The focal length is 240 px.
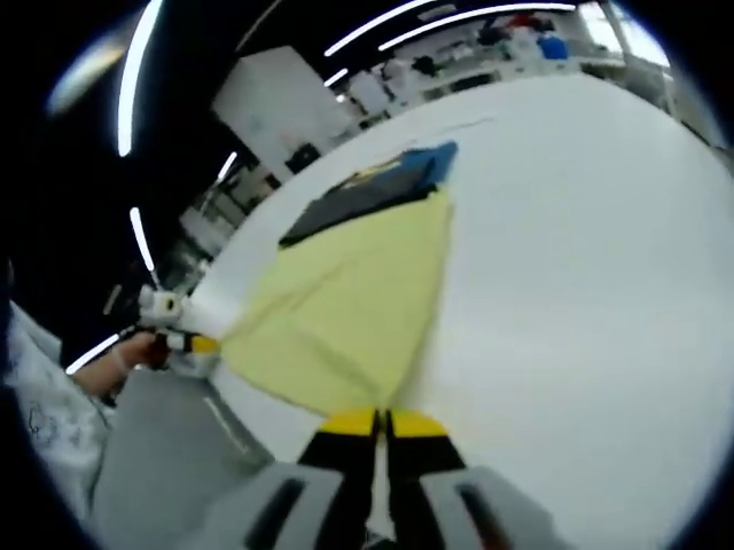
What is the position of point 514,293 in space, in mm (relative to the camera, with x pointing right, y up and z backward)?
(85, 1, -134)

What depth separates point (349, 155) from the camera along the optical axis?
0.753 metres

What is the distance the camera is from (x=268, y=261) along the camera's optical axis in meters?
0.468

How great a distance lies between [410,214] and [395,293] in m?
0.114

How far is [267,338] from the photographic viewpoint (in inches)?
10.67

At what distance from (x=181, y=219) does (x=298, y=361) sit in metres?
6.030

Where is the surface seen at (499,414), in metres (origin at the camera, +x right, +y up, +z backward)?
(0.061, -0.060, -0.100)

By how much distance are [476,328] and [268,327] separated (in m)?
0.250

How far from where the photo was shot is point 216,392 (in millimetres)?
283

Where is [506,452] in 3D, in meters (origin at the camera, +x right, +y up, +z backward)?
(0.061, -0.075, -0.085)

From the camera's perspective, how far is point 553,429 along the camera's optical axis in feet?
0.256

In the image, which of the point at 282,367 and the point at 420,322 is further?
the point at 282,367

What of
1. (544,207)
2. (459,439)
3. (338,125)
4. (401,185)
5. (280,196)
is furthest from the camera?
(338,125)

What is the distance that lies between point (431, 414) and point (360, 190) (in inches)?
14.15

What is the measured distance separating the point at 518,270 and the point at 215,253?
6.009m

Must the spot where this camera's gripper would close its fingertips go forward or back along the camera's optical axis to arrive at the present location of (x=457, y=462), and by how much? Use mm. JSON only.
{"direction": "back", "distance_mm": 65}

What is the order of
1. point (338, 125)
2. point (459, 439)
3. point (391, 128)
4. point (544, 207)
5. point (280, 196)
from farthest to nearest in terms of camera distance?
point (338, 125) → point (280, 196) → point (391, 128) → point (544, 207) → point (459, 439)

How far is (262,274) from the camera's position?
0.444 metres

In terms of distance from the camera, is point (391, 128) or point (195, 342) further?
point (391, 128)

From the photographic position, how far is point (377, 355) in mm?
155

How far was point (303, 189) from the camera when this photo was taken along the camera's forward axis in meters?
0.796

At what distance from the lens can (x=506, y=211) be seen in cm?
17.7

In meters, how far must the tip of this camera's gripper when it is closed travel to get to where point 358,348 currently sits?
0.051

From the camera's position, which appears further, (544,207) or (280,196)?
(280,196)

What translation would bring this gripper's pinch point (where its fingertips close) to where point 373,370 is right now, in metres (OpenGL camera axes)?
(-0.015, 0.008, -0.021)

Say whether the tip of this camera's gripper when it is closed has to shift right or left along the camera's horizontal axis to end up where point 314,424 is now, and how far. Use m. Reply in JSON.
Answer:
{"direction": "left", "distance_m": 0.059}

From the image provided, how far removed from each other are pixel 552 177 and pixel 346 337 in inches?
9.57
